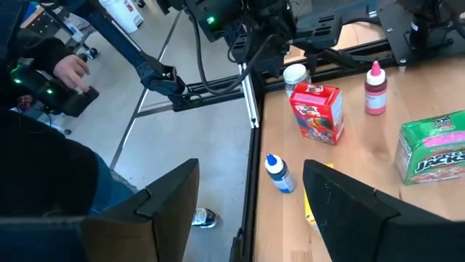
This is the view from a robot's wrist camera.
Question: As the image shows it, is the green carton @ (430,153) left or right of the blue-capped bottle @ (275,164)?
A. right
B. left
Answer: A

Question: which object is closer to the fingertips, the red carton @ (315,98) or the pink-capped bottle @ (376,80)? choose one please.
A. the red carton
B. the pink-capped bottle
Answer: A

Question: Image-space vertical direction needed to move the green carton @ (430,153) onto the red carton @ (315,98): up or down?
A. down
B. up
Answer: B

Question: Direction in the image for moving the pink-capped bottle @ (376,80) to the blue-capped bottle @ (275,164)? Choose up or down.
A. down
B. up
Answer: A

